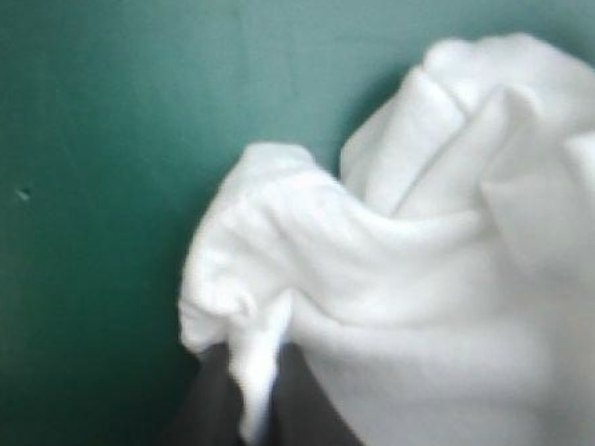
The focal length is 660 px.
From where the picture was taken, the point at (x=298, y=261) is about 12 cm away.
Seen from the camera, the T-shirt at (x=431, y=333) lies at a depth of 12 cm.
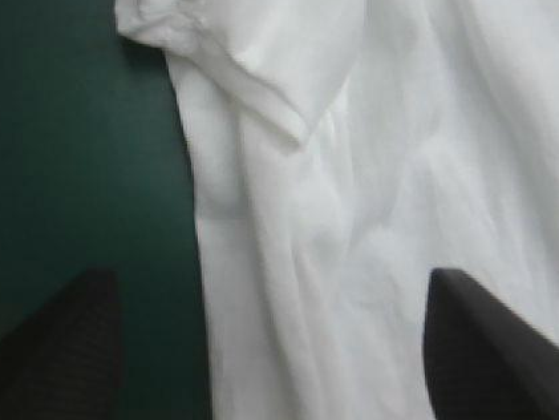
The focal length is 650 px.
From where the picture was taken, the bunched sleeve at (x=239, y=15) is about 19 cm away.
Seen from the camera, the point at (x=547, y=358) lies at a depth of 9 cm.
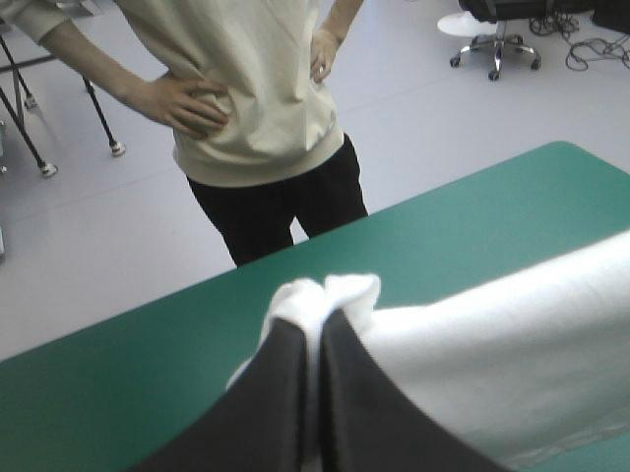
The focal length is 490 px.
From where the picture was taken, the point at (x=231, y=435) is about 7 cm away.
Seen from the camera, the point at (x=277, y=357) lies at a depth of 9 cm.
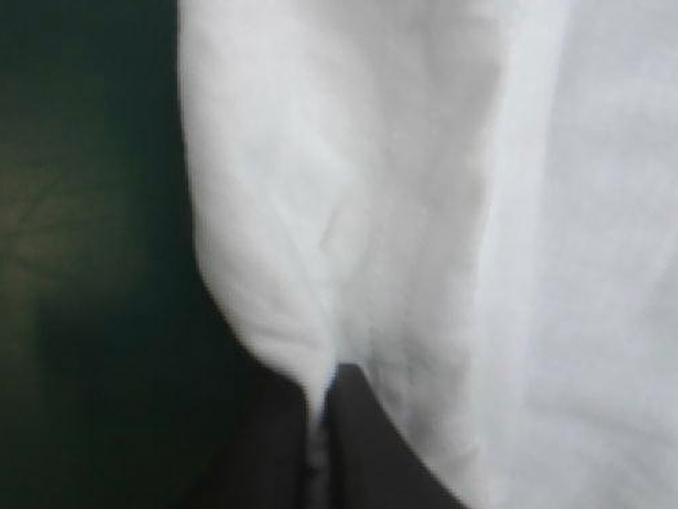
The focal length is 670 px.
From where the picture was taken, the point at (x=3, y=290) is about 11 cm away.
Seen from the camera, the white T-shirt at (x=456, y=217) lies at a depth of 12 cm.
